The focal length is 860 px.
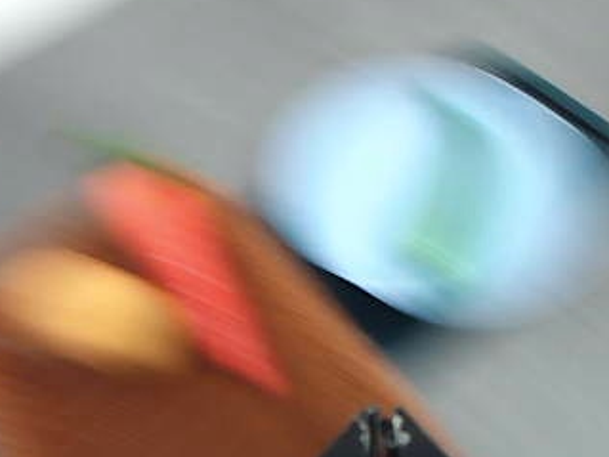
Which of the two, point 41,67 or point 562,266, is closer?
point 562,266

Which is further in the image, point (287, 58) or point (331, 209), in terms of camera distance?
point (287, 58)

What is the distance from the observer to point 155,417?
528 mm

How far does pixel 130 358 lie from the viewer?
20.18 inches

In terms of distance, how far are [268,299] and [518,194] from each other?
0.199 m

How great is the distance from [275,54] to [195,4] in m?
0.107

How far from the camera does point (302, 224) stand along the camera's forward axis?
2.022 feet

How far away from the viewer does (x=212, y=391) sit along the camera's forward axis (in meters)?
0.532

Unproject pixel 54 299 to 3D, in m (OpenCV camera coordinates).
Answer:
(-0.147, 0.042, 0.527)

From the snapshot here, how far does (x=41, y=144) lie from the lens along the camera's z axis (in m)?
0.723

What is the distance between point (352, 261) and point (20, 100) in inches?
13.56

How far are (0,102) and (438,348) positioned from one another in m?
0.444

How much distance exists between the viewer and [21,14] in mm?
789

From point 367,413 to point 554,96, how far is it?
0.570 m

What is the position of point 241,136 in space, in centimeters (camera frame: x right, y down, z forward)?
(-4.9, -7.2, 68.8)

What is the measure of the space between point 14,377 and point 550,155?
387 millimetres

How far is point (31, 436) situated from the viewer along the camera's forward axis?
49.3 centimetres

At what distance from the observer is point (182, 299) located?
0.532 m

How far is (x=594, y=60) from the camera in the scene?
676mm

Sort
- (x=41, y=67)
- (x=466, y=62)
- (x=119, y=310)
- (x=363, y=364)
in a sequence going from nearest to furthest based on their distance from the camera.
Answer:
(x=363, y=364), (x=119, y=310), (x=466, y=62), (x=41, y=67)

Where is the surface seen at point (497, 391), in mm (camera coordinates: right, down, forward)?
(115, 97, 507)

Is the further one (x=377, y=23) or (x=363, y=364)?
(x=377, y=23)

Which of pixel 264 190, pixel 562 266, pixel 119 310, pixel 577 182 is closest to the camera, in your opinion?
pixel 119 310
